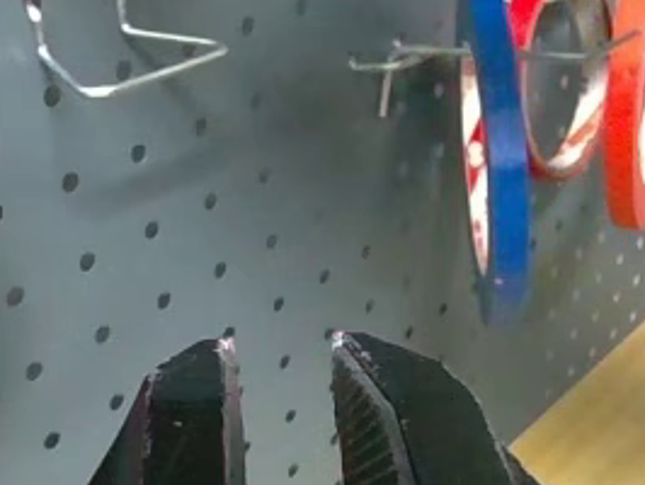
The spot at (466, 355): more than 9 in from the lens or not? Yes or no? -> yes
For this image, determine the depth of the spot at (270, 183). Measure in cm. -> The camera is 31.3 cm from the spot at (270, 183).
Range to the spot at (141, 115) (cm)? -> It's roughly 26.6 cm from the lens.
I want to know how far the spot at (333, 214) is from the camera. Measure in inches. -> Looks like 13.4 in.
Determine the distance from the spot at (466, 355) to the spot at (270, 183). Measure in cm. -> My estimate is 16.8 cm.
